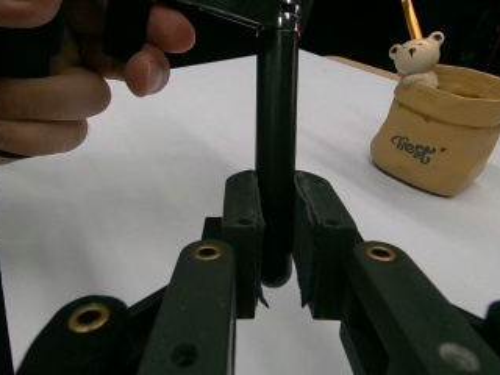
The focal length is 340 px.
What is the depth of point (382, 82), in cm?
48.5
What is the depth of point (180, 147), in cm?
30.5
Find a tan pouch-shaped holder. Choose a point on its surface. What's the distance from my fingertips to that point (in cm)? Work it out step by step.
Where the fingertips would meet: pixel (271, 207), depth ~ 11.2 cm
Tan pouch-shaped holder: pixel (435, 139), depth ~ 23.4 cm
Ahead = object depth - fingertip depth = 23.4 - 11.2 = 12.2 cm
Right of the fingertips ~ 12.3 cm
Down from the fingertips ~ -3.9 cm
Total distance = sqrt(ahead**2 + right**2 + down**2) = sqrt(12.2**2 + 12.3**2 + (-3.9)**2) = 17.8 cm
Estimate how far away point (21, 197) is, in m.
0.239
